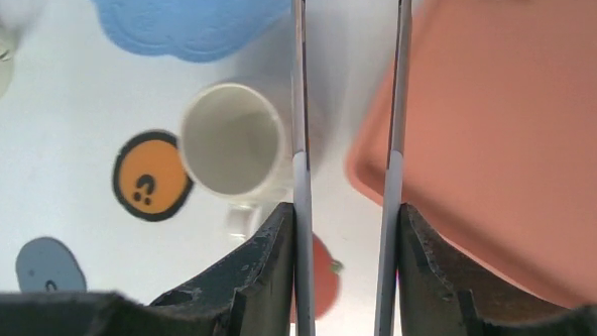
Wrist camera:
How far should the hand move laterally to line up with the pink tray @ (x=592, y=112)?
Approximately 164 millimeters to the right.
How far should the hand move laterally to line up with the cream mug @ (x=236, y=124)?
Approximately 85 millimeters to the left.
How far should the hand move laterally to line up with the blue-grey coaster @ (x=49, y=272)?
Approximately 311 millimeters to the left.
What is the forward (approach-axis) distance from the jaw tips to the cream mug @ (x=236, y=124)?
I'd say 143 millimeters.
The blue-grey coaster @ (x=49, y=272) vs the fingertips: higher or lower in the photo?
In the photo, the blue-grey coaster @ (x=49, y=272) appears lower than the fingertips.
